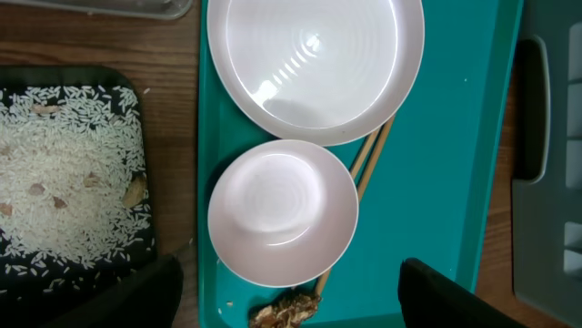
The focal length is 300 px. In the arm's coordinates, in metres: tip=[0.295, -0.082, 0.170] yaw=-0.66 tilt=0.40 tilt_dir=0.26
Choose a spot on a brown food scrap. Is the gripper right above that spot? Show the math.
Brown food scrap: at (134, 194)
Spot straight below the gripper: (243, 177)
Gap right in the picture ≈ -0.089 m
Gap up in the picture ≈ -0.013 m
Picture right, in the arm's axes = (cos(yaw), sin(yaw)) = (cos(-0.66), sin(-0.66)) = (0.790, -0.613)
Picture up, in the arm's axes = (-sin(yaw), cos(yaw)) = (0.613, 0.790)
Move = gap right × picture right + gap up × picture up = -0.089 × (0.790, -0.613) + (-0.013) × (0.613, 0.790) = (-0.078, 0.044) m
Goal = tip + move = (0.295, -0.082) + (-0.078, 0.044) = (0.217, -0.038) m
Distance to move = √((-0.078)² + 0.044²) = 0.090 m
Lined up (within 0.02 m)? 0.090 ≥ 0.02, so no
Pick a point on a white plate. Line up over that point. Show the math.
White plate: at (316, 58)
Spot straight below the gripper: (243, 177)
Gap right in the picture ≈ 0.065 m
Gap up in the picture ≈ 0.101 m
Picture right, in the arm's axes = (cos(yaw), sin(yaw)) = (cos(-0.66), sin(-0.66)) = (0.790, -0.613)
Picture up, in the arm's axes = (-sin(yaw), cos(yaw)) = (0.613, 0.790)
Move = gap right × picture right + gap up × picture up = 0.065 × (0.790, -0.613) + 0.101 × (0.613, 0.790) = (0.113, 0.040) m
Goal = tip + move = (0.295, -0.082) + (0.113, 0.040) = (0.408, -0.042) m
Distance to move = √(0.113² + 0.040²) = 0.120 m
Lined up before the move (within 0.02 m)? 0.120 ≥ 0.02, so no
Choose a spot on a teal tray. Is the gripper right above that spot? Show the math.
Teal tray: at (425, 201)
Spot straight below the gripper: (243, 177)
Gap right in the picture ≈ 0.192 m
Gap up in the picture ≈ -0.037 m
Picture right, in the arm's axes = (cos(yaw), sin(yaw)) = (cos(-0.66), sin(-0.66)) = (0.790, -0.613)
Picture up, in the arm's axes = (-sin(yaw), cos(yaw)) = (0.613, 0.790)
Move = gap right × picture right + gap up × picture up = 0.192 × (0.790, -0.613) + (-0.037) × (0.613, 0.790) = (0.129, -0.147) m
Goal = tip + move = (0.295, -0.082) + (0.129, -0.147) = (0.424, -0.229) m
Distance to move = √(0.129² + (-0.147)²) = 0.196 m
Lined up (within 0.02 m)? 0.196 ≥ 0.02, so no
